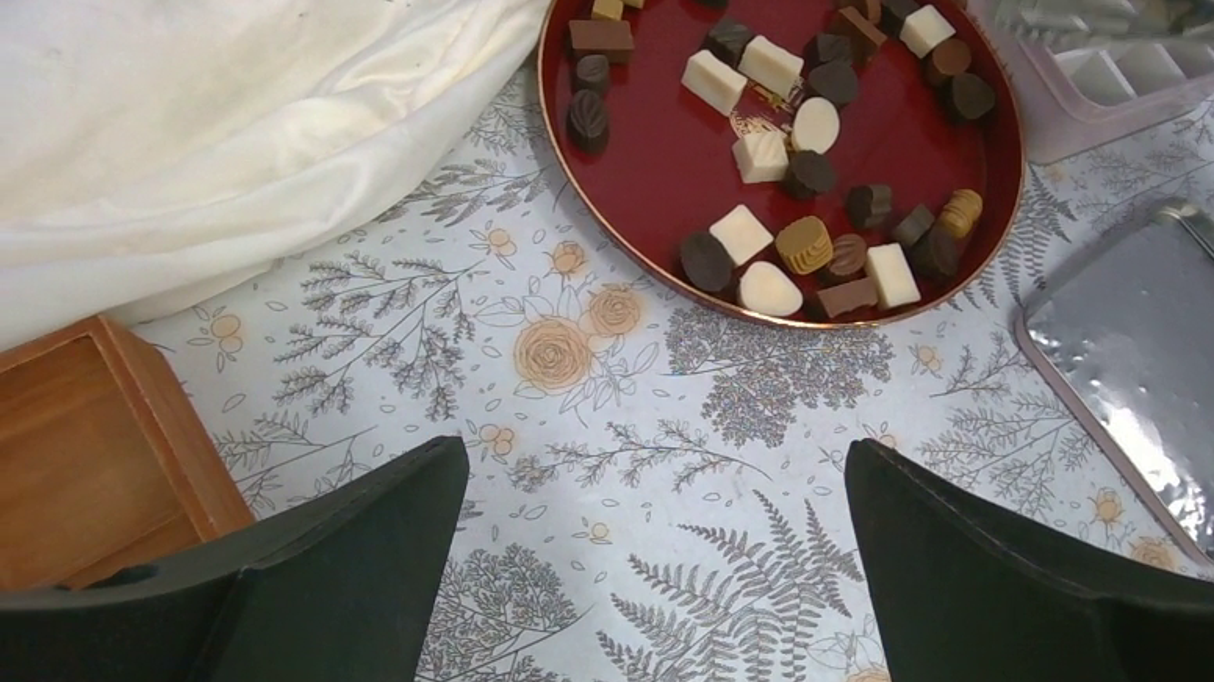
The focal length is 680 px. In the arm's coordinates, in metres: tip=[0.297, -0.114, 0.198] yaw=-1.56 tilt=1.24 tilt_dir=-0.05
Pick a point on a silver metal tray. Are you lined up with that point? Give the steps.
Silver metal tray: at (1167, 341)
Spot straight below the gripper: (594, 537)
Error right in the image ≈ 0.356 m
Error up in the image ≈ 0.125 m
Image right, in the arm's axes = (cos(yaw), sin(yaw)) = (cos(-1.56), sin(-1.56)) = (0.011, -1.000)
Image up, in the arm's axes = (-sin(yaw), cos(yaw)) = (1.000, 0.011)
Move = error right × image right + error up × image up = 0.356 × (0.011, -1.000) + 0.125 × (1.000, 0.011) = (0.129, -0.355) m
New position = tip + move = (0.297, -0.114) + (0.129, -0.355) = (0.426, -0.469) m
Distance to move = √(0.129² + (-0.355)²) = 0.378 m
Lined up (within 0.02 m)? 0.378 ≥ 0.02, so no
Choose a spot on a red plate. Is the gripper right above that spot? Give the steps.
Red plate: at (660, 185)
Spot straight below the gripper: (594, 537)
Error right in the image ≈ 0.030 m
Error up in the image ≈ 0.197 m
Image right, in the arm's axes = (cos(yaw), sin(yaw)) = (cos(-1.56), sin(-1.56)) = (0.011, -1.000)
Image up, in the arm's axes = (-sin(yaw), cos(yaw)) = (1.000, 0.011)
Move = error right × image right + error up × image up = 0.030 × (0.011, -1.000) + 0.197 × (1.000, 0.011) = (0.197, -0.028) m
New position = tip + move = (0.297, -0.114) + (0.197, -0.028) = (0.494, -0.142) m
Distance to move = √(0.197² + (-0.028)²) = 0.199 m
Lined up (within 0.02 m)? 0.199 ≥ 0.02, so no
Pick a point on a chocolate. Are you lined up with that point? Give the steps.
Chocolate: at (587, 113)
Spot straight below the gripper: (594, 537)
Error right in the image ≈ -0.015 m
Error up in the image ≈ 0.229 m
Image right, in the arm's axes = (cos(yaw), sin(yaw)) = (cos(-1.56), sin(-1.56)) = (0.011, -1.000)
Image up, in the arm's axes = (-sin(yaw), cos(yaw)) = (1.000, 0.011)
Move = error right × image right + error up × image up = -0.015 × (0.011, -1.000) + 0.229 × (1.000, 0.011) = (0.229, 0.018) m
New position = tip + move = (0.297, -0.114) + (0.229, 0.018) = (0.526, -0.096) m
Distance to move = √(0.229² + 0.018²) = 0.230 m
Lined up (within 0.02 m)? 0.230 ≥ 0.02, so no
